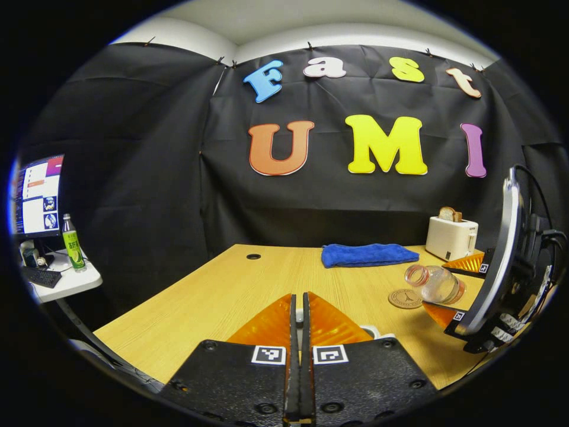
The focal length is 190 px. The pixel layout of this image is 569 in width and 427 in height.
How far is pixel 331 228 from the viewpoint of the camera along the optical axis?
760 mm

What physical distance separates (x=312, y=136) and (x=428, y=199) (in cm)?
60.5

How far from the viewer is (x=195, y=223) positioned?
0.88 m

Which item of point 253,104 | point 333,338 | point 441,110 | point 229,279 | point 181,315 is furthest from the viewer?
point 253,104

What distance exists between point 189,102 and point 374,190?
107.8 centimetres

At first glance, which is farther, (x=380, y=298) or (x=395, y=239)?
(x=395, y=239)

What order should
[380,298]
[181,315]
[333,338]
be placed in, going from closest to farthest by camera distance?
1. [333,338]
2. [181,315]
3. [380,298]

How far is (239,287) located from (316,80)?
1.10 meters

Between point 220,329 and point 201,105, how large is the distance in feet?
3.82

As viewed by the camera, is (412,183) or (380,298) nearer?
(380,298)

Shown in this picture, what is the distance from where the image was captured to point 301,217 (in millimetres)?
791

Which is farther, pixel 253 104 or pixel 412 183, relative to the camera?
pixel 253 104

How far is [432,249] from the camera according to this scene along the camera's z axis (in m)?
0.56

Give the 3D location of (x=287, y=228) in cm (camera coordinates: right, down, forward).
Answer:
(1.1, 7.2, 82.0)

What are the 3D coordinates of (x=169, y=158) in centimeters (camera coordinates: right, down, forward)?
(-55.0, -29.4, 73.0)

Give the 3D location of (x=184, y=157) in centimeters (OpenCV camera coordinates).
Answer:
(-50.5, -31.5, 80.6)

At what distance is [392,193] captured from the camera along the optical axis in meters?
0.67

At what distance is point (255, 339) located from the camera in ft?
0.26

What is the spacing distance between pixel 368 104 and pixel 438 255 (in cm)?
80.6

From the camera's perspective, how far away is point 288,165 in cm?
80.9

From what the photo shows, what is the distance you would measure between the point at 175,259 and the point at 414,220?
1088mm

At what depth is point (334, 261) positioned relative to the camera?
573mm

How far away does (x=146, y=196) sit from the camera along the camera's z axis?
25.40 inches
